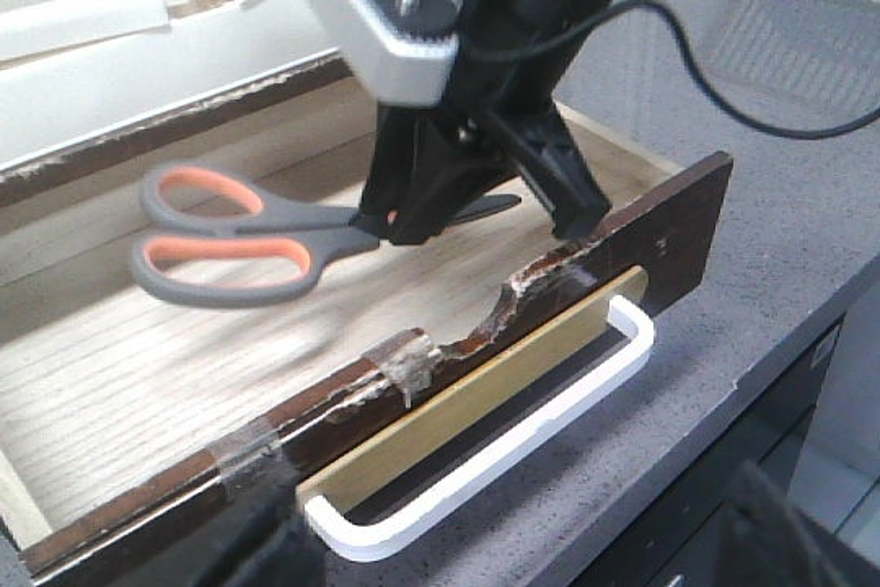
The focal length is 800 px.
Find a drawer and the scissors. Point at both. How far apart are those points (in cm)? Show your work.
Drawer: pixel (147, 406), depth ≈ 35.2 cm
Scissors: pixel (272, 227), depth ≈ 35.7 cm
Difference in the image plane ≈ 9.5 cm
Depth difference = 35.7 - 35.2 = 0.5 cm
Distance = √(difference in the image plane² + depth difference²) = √(9.5² + 0.5²) = 9.5 cm
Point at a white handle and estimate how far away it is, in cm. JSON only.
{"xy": [356, 542], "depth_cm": 26.5}
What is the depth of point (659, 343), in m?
0.54
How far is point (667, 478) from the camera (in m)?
0.49
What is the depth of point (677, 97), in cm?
80.0
